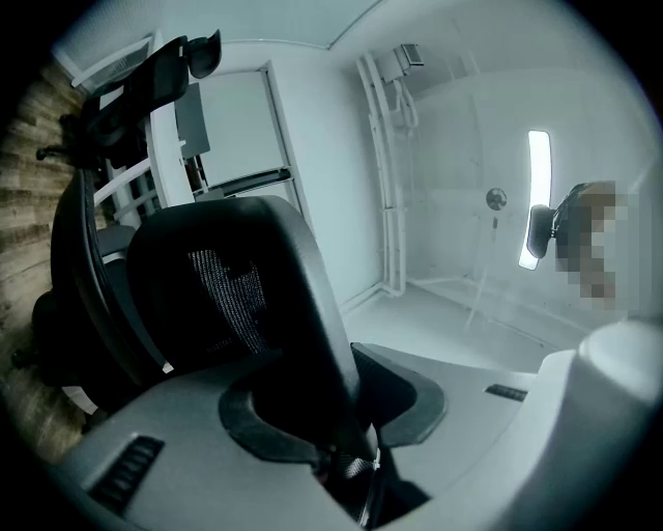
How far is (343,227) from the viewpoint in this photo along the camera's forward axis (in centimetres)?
136.3

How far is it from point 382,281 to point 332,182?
1.092m

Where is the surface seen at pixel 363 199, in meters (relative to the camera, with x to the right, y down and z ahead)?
(0.270, -0.576, 1.271)

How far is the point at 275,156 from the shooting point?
0.997 meters

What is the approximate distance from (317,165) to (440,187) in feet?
3.555

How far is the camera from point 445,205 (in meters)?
1.220

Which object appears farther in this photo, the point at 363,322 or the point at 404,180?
the point at 363,322

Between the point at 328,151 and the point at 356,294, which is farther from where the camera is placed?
the point at 356,294

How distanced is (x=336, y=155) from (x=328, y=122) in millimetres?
262

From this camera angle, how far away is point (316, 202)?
1238mm

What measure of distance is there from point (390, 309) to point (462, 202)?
141.5 cm

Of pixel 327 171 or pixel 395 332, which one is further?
pixel 395 332

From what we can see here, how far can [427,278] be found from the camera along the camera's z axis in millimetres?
1585

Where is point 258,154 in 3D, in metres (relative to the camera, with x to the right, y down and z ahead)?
(-0.539, -0.831, 0.947)

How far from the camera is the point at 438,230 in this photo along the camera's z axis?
1330mm

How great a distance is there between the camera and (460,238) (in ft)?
4.578

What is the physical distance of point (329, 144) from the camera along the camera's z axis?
3.400 ft
